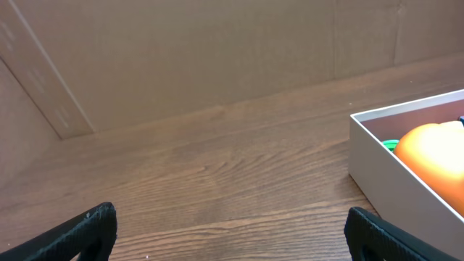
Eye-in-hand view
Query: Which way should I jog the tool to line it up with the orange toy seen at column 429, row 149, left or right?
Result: right
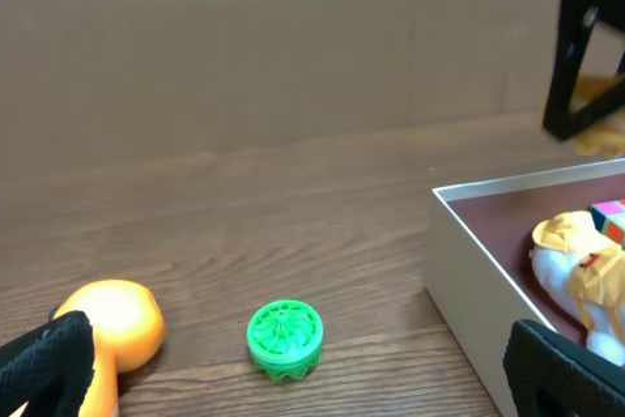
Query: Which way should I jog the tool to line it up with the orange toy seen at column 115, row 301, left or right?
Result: left
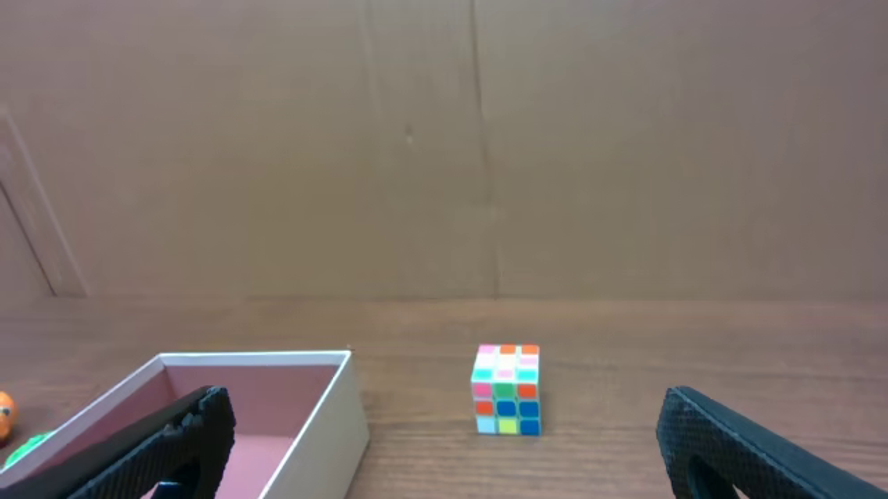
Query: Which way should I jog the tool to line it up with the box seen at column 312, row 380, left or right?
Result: left
